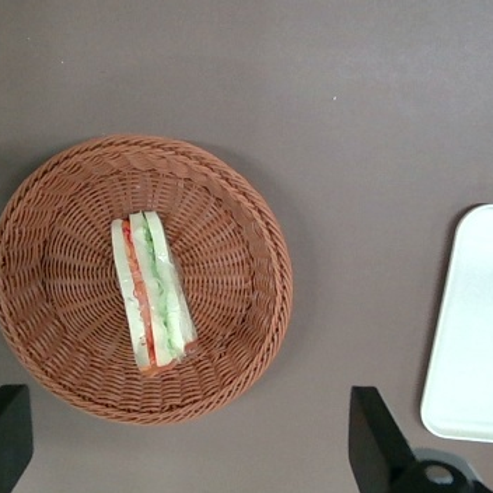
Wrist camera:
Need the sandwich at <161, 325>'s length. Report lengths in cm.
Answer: Roughly 14.7 cm.
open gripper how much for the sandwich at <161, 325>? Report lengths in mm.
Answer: 52 mm
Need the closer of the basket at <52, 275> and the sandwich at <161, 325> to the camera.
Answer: The sandwich, it seems.
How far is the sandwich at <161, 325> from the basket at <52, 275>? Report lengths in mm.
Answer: approx 165 mm
